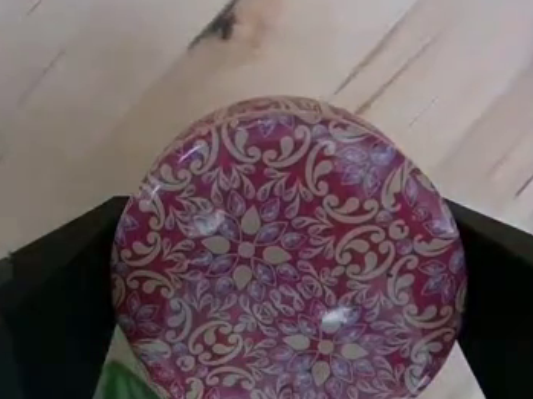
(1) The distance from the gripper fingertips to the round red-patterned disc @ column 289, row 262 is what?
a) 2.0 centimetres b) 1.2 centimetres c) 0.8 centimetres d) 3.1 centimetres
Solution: d
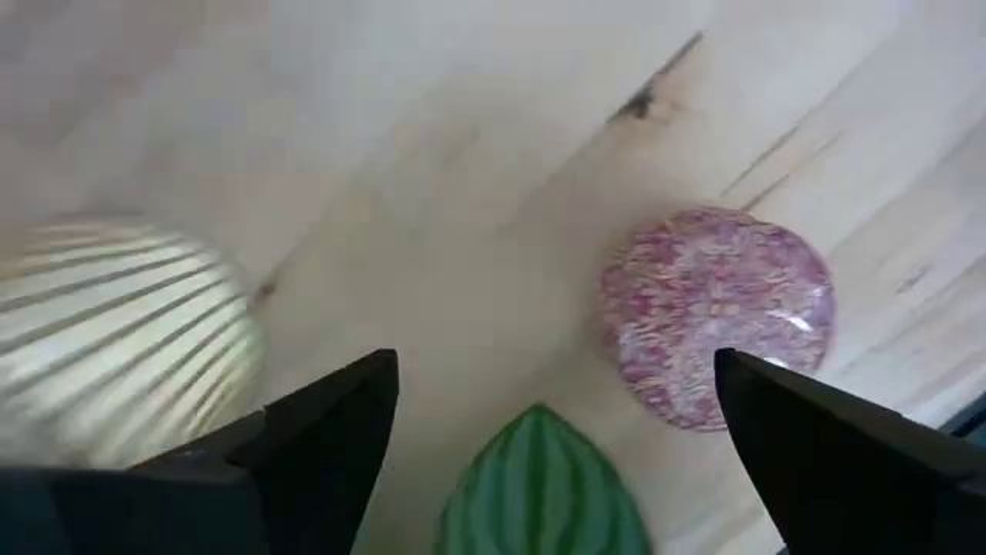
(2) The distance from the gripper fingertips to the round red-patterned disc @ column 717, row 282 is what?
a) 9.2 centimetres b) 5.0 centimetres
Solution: a
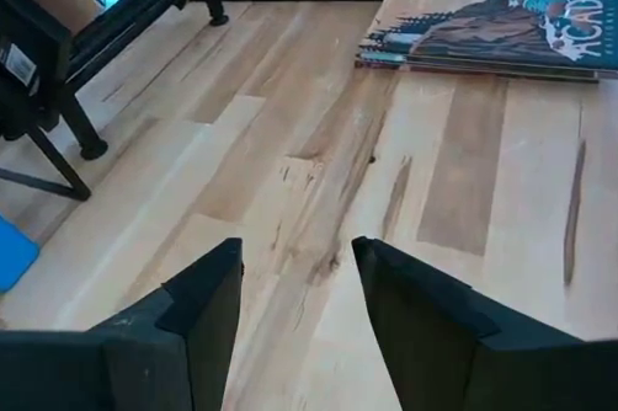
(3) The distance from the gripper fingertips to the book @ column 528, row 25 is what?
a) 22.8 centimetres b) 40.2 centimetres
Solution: b
